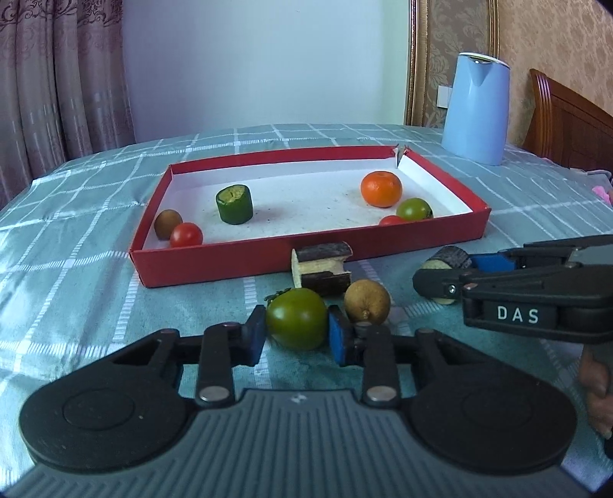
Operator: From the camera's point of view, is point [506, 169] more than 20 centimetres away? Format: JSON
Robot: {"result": true}
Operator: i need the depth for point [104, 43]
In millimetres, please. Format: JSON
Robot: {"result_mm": 786}
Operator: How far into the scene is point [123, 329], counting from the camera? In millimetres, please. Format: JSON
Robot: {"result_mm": 157}
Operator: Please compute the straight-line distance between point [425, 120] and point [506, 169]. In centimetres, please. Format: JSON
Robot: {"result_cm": 61.1}
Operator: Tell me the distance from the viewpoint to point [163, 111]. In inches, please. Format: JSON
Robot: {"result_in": 43.1}
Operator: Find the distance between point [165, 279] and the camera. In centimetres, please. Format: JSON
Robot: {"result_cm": 19.0}
